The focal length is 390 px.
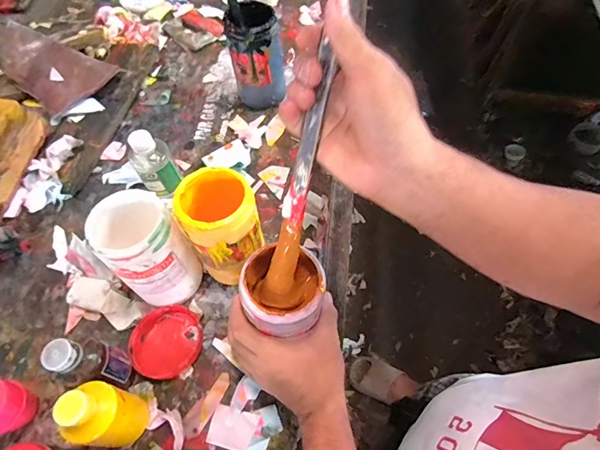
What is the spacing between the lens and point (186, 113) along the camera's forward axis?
784 millimetres

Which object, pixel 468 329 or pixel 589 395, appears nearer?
pixel 589 395

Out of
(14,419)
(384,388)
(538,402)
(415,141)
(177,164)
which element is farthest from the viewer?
(384,388)

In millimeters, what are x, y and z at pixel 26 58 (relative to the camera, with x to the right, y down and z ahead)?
(-534, -326, 789)

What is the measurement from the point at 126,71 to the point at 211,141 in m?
0.25

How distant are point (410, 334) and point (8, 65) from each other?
148.2cm

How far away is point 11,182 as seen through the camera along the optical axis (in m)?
0.67

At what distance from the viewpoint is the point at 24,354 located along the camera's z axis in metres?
0.56

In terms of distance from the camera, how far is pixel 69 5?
1.00 metres

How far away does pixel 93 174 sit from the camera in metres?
0.71

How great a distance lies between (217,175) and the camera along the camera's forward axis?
1.629ft

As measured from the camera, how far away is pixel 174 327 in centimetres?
55.3

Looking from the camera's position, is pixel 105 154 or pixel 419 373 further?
pixel 419 373

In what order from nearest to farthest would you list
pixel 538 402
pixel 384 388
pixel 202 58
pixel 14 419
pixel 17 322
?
1. pixel 538 402
2. pixel 14 419
3. pixel 17 322
4. pixel 202 58
5. pixel 384 388

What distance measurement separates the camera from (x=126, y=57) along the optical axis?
83.5 centimetres

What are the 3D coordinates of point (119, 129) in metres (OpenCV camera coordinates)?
(-0.339, -0.181, 0.751)

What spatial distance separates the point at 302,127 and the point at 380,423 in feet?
4.34

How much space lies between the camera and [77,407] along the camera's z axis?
0.40m

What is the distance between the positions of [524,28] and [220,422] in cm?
257.4

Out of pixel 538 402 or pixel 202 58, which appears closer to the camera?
pixel 538 402

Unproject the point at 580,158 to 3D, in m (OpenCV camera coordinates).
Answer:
(1.530, -0.362, 2.036)

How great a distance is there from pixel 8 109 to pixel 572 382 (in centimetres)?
85.5

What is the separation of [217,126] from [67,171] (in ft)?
0.89
